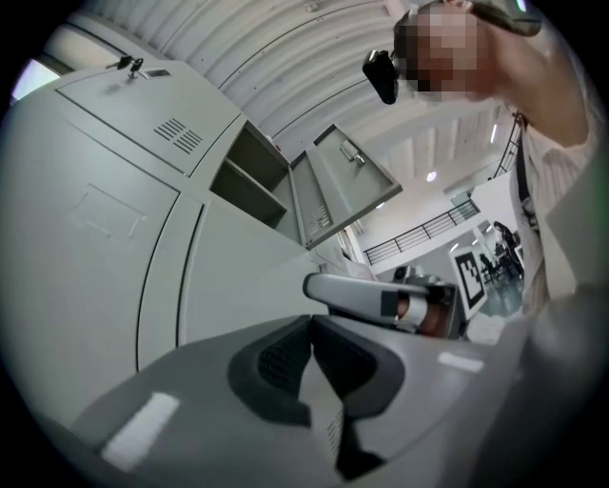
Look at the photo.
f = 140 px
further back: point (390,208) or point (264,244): point (390,208)
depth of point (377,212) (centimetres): 636
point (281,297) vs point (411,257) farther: point (411,257)
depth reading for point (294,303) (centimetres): 21
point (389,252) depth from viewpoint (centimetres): 583
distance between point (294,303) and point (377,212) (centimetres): 719
